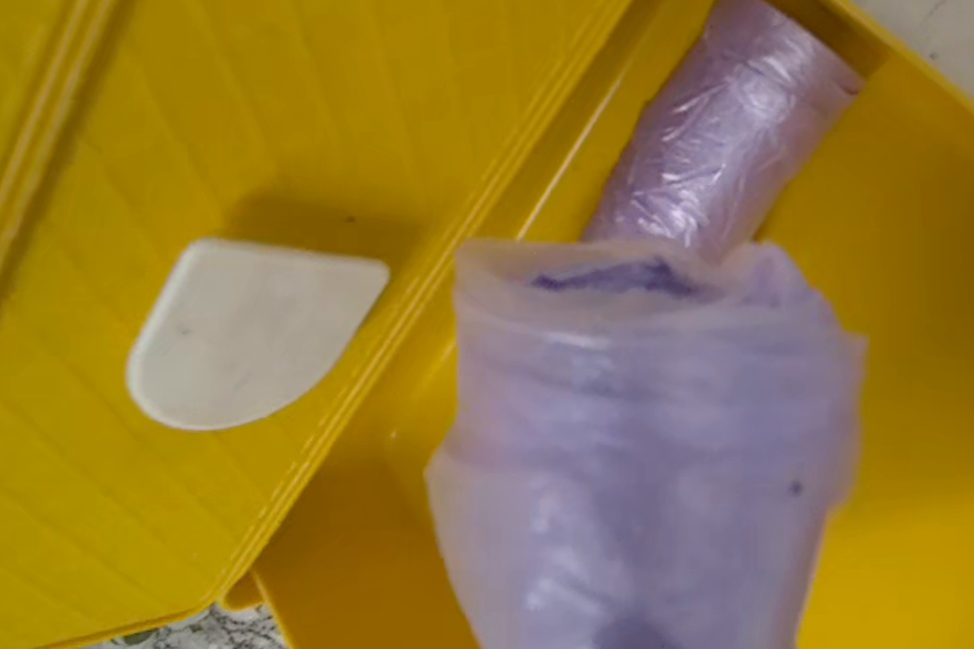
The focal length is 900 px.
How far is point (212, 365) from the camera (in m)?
0.140
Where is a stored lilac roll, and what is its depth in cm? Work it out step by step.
Position in the image: (718, 127)
Edge pixels: (650, 102), (782, 189)
Span in pixels = √((782 − 650)² + (189 − 102)²) = 158 px
Real span ≈ 3.3 cm
Depth = focal length × real span ÷ span in pixels = 900 × 3.3 ÷ 158 = 18.8 cm
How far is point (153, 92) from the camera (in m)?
0.108
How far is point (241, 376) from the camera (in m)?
0.145
